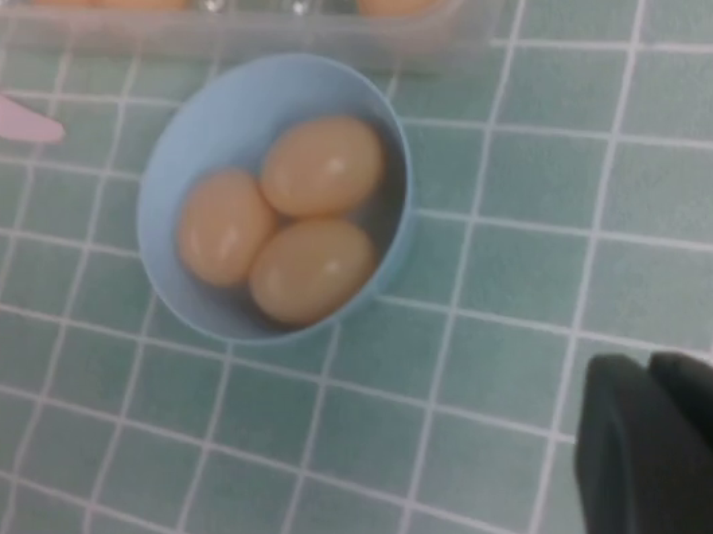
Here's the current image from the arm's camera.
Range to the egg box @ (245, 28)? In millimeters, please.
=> Maybe 327 mm.
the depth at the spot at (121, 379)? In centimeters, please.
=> It's roughly 38.1 cm from the lens.
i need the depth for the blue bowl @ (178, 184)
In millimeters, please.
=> Approximately 353 mm.
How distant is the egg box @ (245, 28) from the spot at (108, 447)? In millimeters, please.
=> Looks like 200 mm.
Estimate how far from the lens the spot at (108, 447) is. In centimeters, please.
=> That's 37.7 cm.
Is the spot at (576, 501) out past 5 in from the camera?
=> yes
